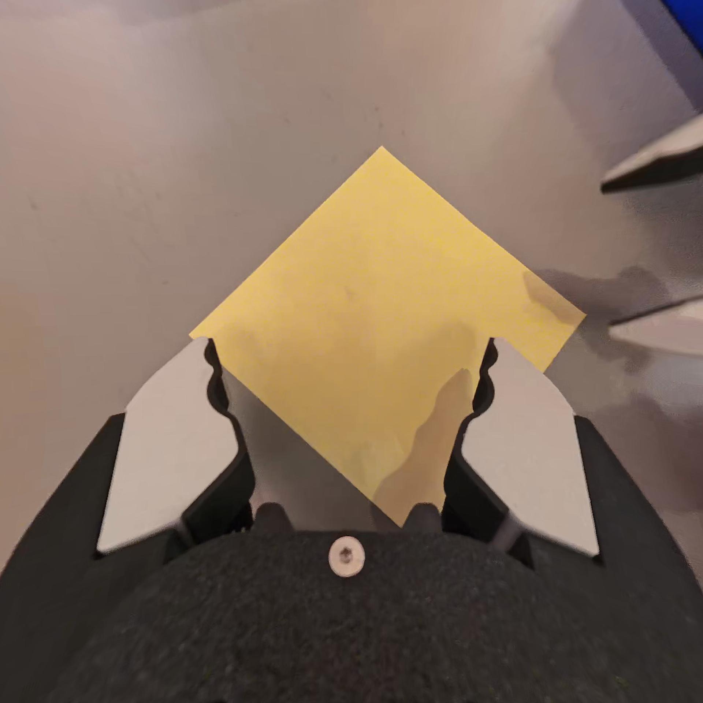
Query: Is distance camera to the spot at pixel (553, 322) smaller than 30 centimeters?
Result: Yes.
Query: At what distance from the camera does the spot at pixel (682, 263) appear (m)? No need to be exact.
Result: Approximately 0.18 meters.
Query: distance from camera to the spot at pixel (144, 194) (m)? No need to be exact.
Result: Its depth is about 0.16 meters.
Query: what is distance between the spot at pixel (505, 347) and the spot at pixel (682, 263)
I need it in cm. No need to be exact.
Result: Roughly 17 centimeters.
